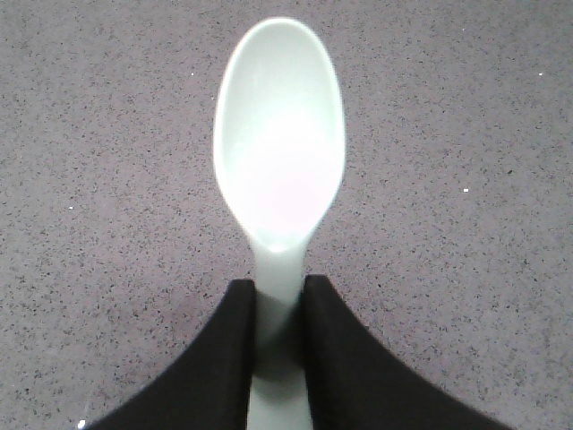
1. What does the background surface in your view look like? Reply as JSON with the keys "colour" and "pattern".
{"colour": "grey", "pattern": "speckled"}
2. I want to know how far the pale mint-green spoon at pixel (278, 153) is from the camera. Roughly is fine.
111 mm
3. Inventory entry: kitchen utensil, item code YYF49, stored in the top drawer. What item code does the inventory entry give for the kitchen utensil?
Item code YYF49
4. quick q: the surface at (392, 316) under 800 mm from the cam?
yes
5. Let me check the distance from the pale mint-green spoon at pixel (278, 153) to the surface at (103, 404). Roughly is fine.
302 mm
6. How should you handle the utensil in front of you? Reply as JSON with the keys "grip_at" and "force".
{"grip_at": "the handle", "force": "gentle but firm enough to stop it slipping"}
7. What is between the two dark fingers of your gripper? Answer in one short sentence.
The handle of a pale mint-green spoon is between the fingers.
